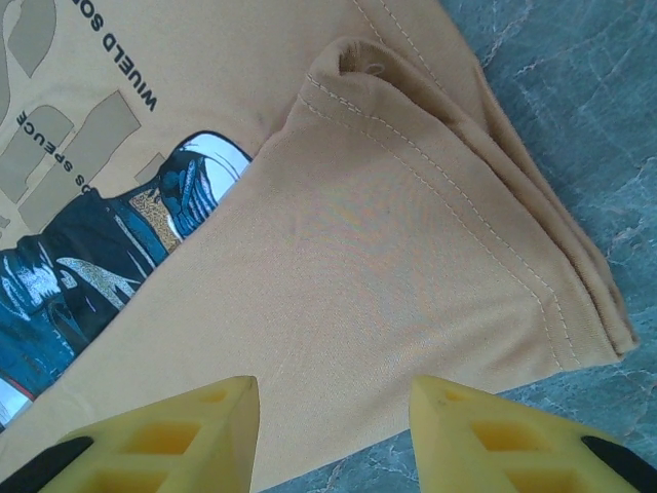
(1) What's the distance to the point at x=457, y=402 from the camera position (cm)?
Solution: 7.6 cm
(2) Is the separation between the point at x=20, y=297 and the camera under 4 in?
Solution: no
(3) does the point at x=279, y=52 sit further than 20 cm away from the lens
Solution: no
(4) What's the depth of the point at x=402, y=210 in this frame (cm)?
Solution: 13.6 cm
